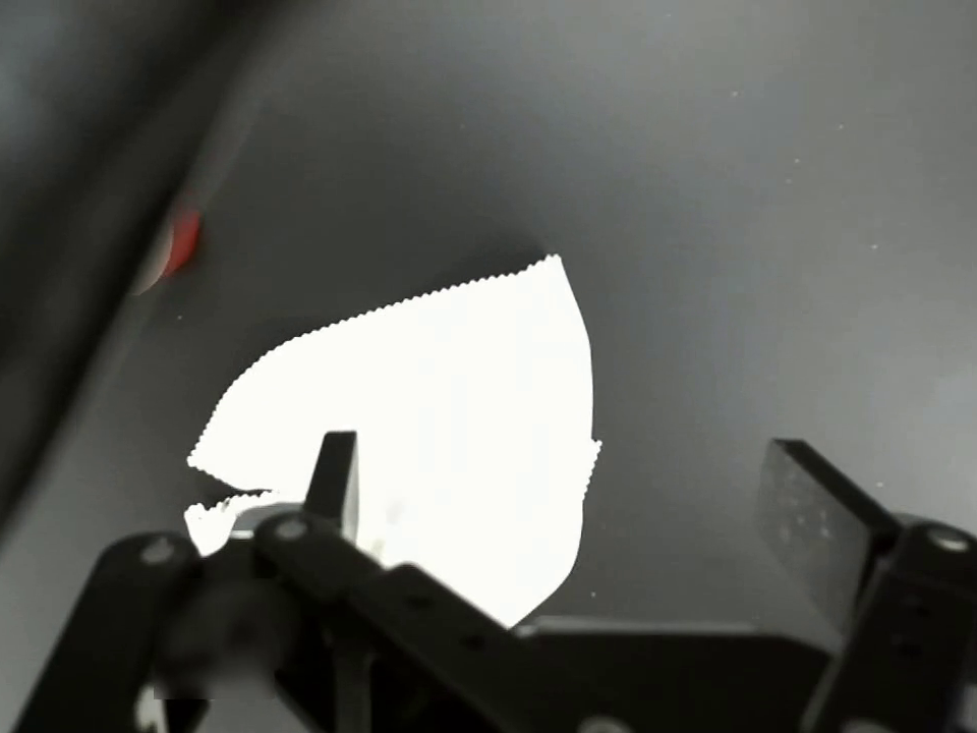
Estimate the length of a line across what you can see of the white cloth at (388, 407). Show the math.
Real size ≈ 12.8 cm
Endpoints: (244, 373), (597, 456)
Apparent size = √((597 - 244)² + (456 - 373)²) = 363 px
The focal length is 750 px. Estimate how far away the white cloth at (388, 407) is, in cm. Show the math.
Distance = focal length · real size / apparent size = 750 · 12.8 / 363 = 26.4 cm
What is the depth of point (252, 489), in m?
0.277
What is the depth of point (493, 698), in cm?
7.4
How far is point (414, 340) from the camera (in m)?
0.253
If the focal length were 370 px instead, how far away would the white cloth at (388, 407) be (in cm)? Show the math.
Distance = focal length · real size / apparent size = 370 · 12.8 / 363 = 13.0 cm
